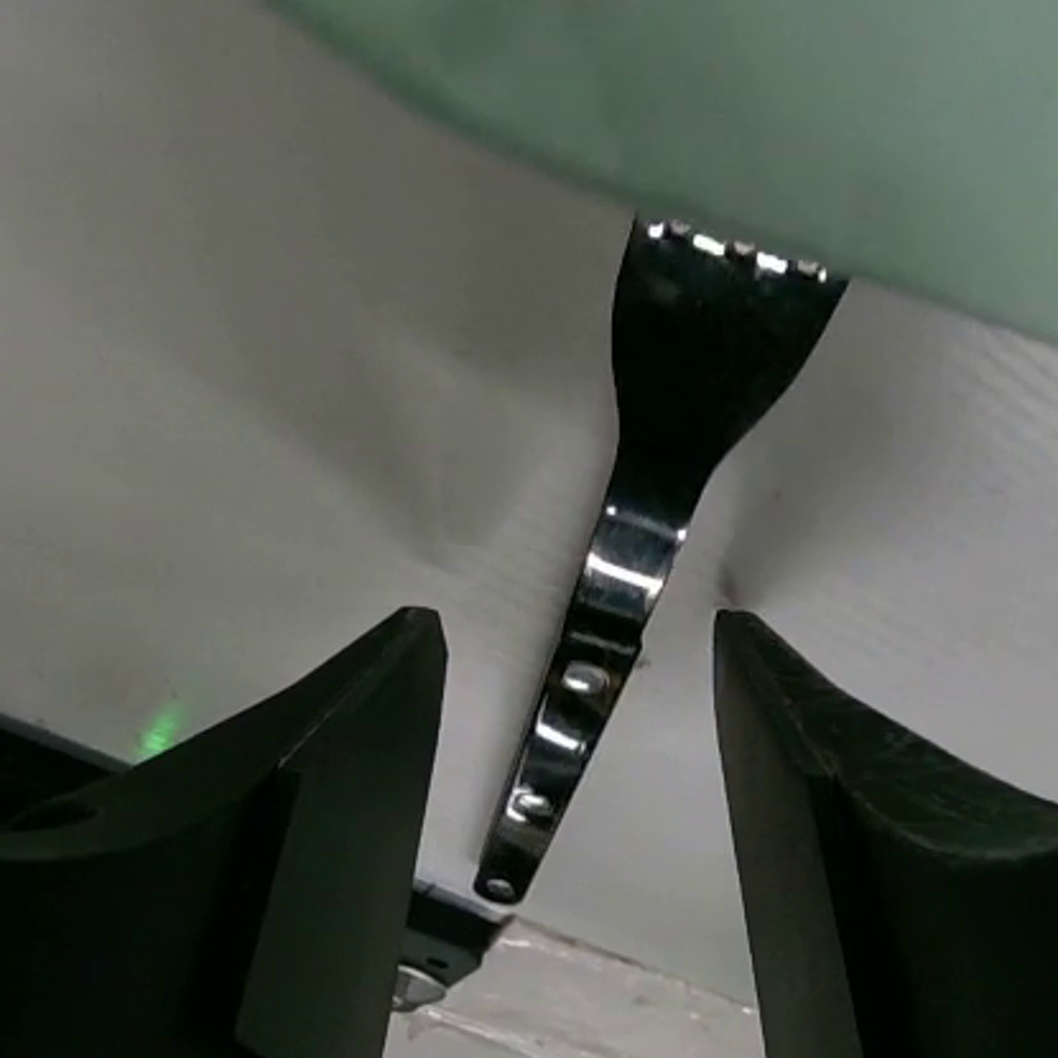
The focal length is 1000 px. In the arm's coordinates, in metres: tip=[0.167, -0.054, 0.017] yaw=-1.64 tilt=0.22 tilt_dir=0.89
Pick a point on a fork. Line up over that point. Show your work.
Fork: at (653, 483)
Spot straight below the gripper: (577, 601)
Offset right in the image: about 0.011 m
Offset up in the image: about 0.026 m
Image right, in the arm's axes = (cos(yaw), sin(yaw)) = (cos(-1.64), sin(-1.64)) = (-0.069, -0.998)
Image up, in the arm's axes = (-sin(yaw), cos(yaw)) = (0.998, -0.069)
Move = offset right * image right + offset up * image up = 0.011 * (-0.069, -0.998) + 0.026 * (0.998, -0.069) = (0.025, -0.013) m
New position = tip + move = (0.167, -0.054) + (0.025, -0.013) = (0.192, -0.067) m
Length of the move = sqrt(0.025^2 + (-0.013)^2) = 0.028 m
Lined up before moving (within 0.02 m)? 0.028 >= 0.02, so no
